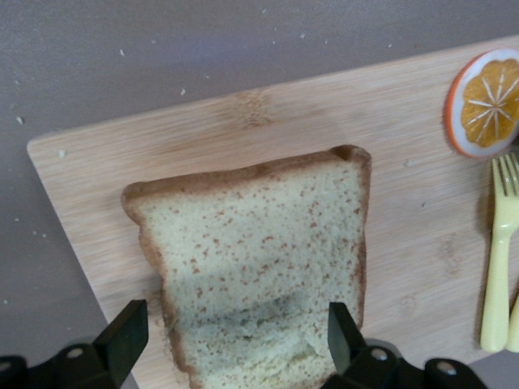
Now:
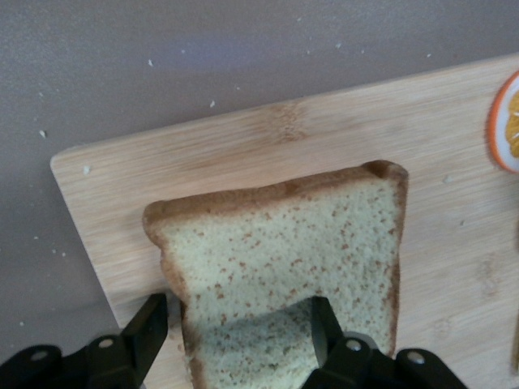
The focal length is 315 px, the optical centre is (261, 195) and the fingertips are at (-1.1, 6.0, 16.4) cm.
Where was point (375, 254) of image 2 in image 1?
[342, 233]
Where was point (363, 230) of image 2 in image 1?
[330, 209]
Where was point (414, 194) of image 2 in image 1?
[377, 177]
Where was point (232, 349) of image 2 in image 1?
[209, 321]
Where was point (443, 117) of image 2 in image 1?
[402, 104]
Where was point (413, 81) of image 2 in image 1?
[373, 70]
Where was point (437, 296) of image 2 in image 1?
[403, 274]
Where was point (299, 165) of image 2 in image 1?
[266, 149]
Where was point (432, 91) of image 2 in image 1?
[391, 79]
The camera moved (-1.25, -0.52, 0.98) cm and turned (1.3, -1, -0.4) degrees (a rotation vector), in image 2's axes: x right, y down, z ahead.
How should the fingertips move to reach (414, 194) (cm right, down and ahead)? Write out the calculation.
Same point in image 1: (377, 177)
Lens distortion: small
Without the rotation = (377, 177) rotated by (-1.3, 1, 0.4) degrees = (383, 185)
Parallax in x = 383 − 414 = -31 px
Pixels from centre = 383 − 261 = 122 px
Depth = (focal length × move right − pixels from centre × move ahead) / parallax = (315 × (-1.25) − 122 × 0.98) / (-31) = (-393.75 − 119.56) / (-31) = -513.31 / (-31) = 16.6 cm
Right of the camera = (x − centre x) × depth / focal length = (414 − 261) × 16.6 / 315 = 8.1 cm
Down from the camera = (y − centre y) × depth / focal length = (194 − 195) × 16.6 / 315 = -0.1 cm
From the fingertips = (right, down, depth) − fingertips = (8.1, -0.1, 16.6) − (-1.1, 6.0, 16.4) = (9.2, -6.1, 0.2) cm
Between the fingers? no
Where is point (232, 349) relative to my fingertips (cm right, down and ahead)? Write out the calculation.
Same point in image 1: (209, 321)
Lens distortion: small
Without the rotation = (209, 321) rotated by (-1.3, 1, 0.4) degrees = (213, 329)
Parallax in y = 329 − 349 = -20 px
Pixels from centre = 329 − 195 = 134 px
Depth = (focal length × move down − pixels from centre × move ahead) / parallax = (315 × (-0.52) − 134 × 0.98) / (-20) = (-163.8 − 131.32) / (-20) = -295.12 / (-20) = 14.8 cm
Right of the camera = (x − centre x) × depth / focal length = (232 − 261) × 14.8 / 315 = -1.4 cm
Down from the camera = (y − centre y) × depth / focal length = (349 − 195) × 14.8 / 315 = 7.2 cm
From the fingertips = (right, down, depth) − fingertips = (-1.4, 7.2, 14.8) − (-1.1, 6.0, 16.4) = (-0.3, 1.2, -1.6) cm
Between the fingers? maybe
